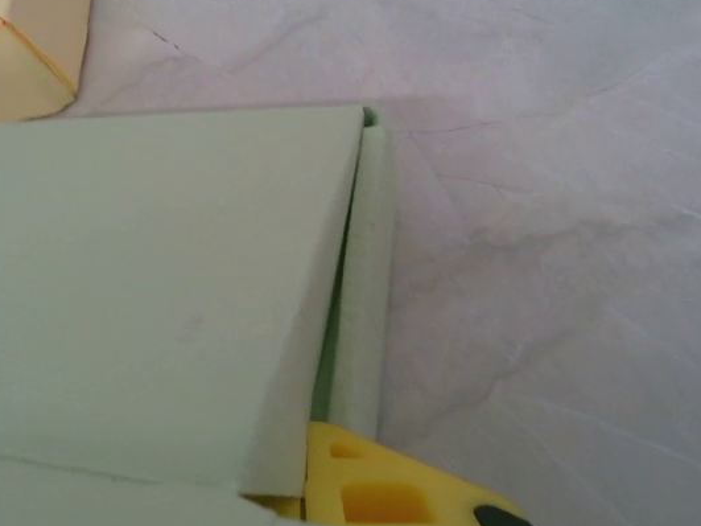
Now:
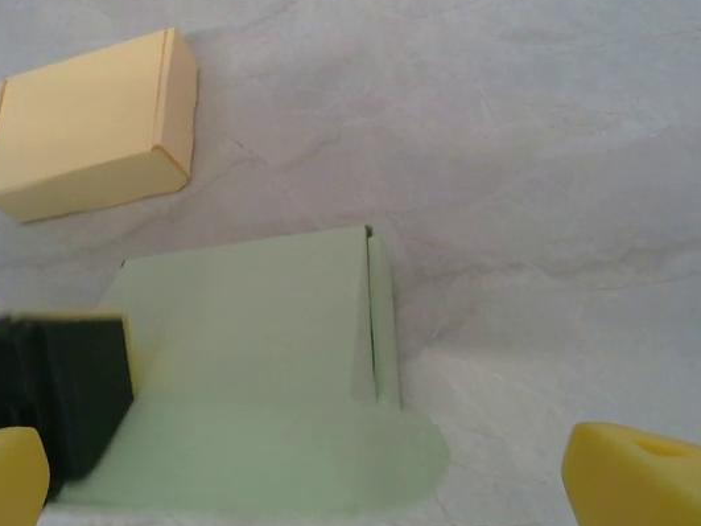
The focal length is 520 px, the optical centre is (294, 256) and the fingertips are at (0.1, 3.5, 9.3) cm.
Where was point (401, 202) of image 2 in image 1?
[436, 114]
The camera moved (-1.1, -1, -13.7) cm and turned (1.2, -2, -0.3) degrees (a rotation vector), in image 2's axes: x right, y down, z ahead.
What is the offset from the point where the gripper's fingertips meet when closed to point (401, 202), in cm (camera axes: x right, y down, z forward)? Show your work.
Same point in image 1: (436, 114)
Lens distortion: small
Without the rotation = (436, 114) rotated by (-1.2, 2, 0.3) degrees = (456, 125)
Parallax in y = 125 - 202 = -77 px
Pixels from centre = 125 - 256 = -131 px
Depth = (focal length · move down - pixels from centre · move ahead) / parallax = (520 · (-1) - (-131) · (-13.7)) / (-77) = (-520 - 1794.7) / (-77) = -2314.7 / (-77) = 30.1 cm
Right of the camera = (x - centre x) · depth / focal length = (401 - 294) · 30.1 / 520 = 6.2 cm
Down from the camera = (y - centre y) · depth / focal length = (202 - 256) · 30.1 / 520 = -3.1 cm
Offset = (right, down, depth) - fingertips = (6.2, -3.1, 30.1) - (0.1, 3.5, 9.3) = (6.1, -6.6, 20.8) cm
If I closed now, would that point be between the fingertips? no
